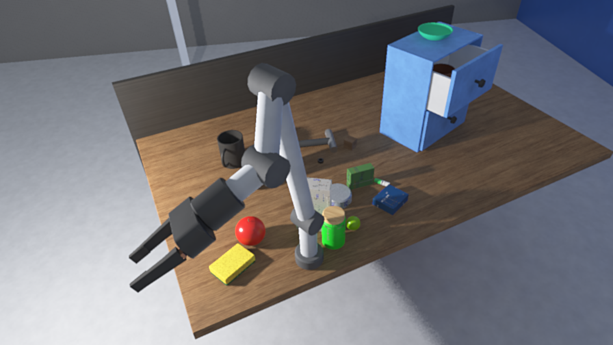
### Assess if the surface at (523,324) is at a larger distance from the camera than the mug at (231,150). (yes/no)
yes

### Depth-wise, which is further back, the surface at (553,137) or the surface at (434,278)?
My answer is the surface at (434,278).

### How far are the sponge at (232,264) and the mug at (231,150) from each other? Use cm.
Around 43 centimetres.

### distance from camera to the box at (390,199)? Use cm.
Approximately 124 centimetres.

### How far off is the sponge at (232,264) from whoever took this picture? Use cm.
Estimated at 108 centimetres.

